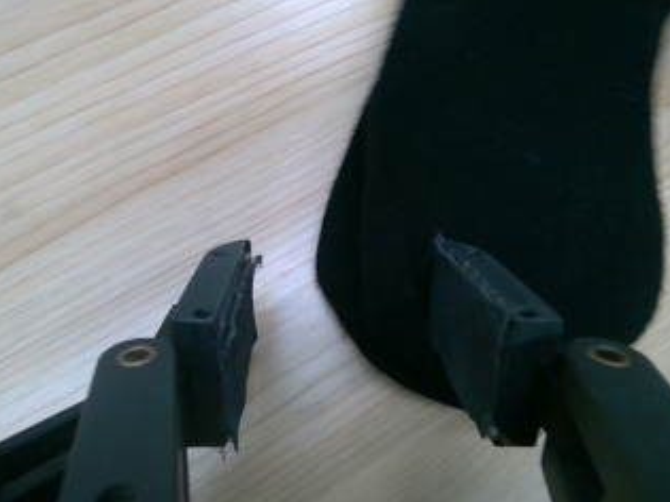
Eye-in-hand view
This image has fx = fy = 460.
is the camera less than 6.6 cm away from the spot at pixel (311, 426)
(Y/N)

N

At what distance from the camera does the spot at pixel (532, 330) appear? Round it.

7 cm

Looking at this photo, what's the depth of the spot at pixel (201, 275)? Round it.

8 cm

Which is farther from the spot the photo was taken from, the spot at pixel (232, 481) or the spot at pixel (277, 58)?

the spot at pixel (277, 58)

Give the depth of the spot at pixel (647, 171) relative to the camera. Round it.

14 cm

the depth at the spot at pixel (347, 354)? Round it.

12 cm

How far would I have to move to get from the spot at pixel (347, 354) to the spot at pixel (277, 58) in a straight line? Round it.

10 cm

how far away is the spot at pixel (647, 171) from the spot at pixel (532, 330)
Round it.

10 cm

